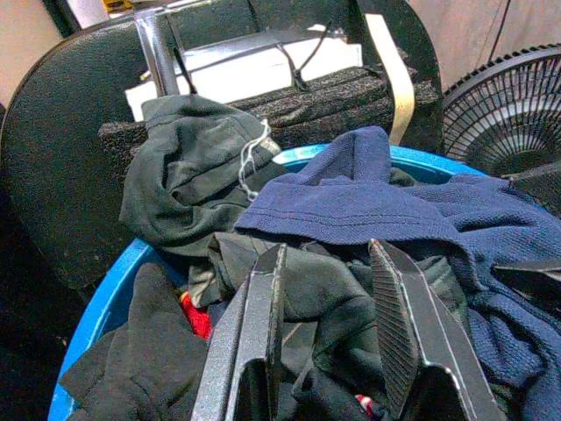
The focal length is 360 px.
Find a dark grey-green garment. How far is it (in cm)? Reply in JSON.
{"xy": [184, 196], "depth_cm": 21.5}
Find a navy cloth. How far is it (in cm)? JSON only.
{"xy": [339, 201], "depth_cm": 19.5}
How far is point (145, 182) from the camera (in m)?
0.202
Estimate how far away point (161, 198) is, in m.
0.202
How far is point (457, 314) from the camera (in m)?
0.136
